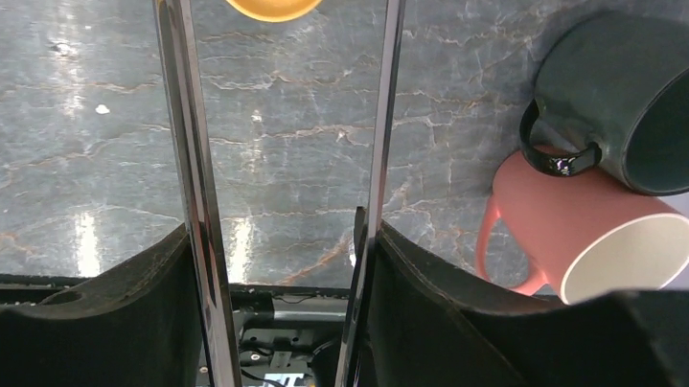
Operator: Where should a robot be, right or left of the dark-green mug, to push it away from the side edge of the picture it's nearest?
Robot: right
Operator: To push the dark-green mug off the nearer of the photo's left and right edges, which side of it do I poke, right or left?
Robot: left
